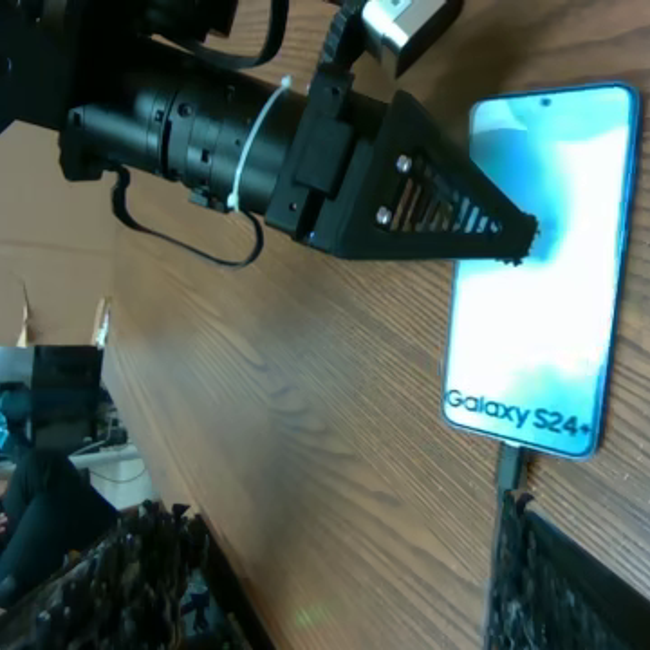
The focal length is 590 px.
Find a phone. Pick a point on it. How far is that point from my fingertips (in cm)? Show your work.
Where the fingertips would meet: at (347, 537), depth ≈ 9.5 cm
Phone: at (553, 136), depth ≈ 26.1 cm
Forward = object depth − fingertip depth = 26.1 − 9.5 = 16.6 cm
Right of the fingertips ≈ 9.2 cm
Down from the fingertips ≈ -11.8 cm
Straight-line distance = √(forward² + right² + down²) = √(16.6² + 9.2² + (-11.8)²) = 22.3 cm
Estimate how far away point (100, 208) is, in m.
0.819
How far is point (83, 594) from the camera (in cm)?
6.3
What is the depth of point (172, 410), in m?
0.657
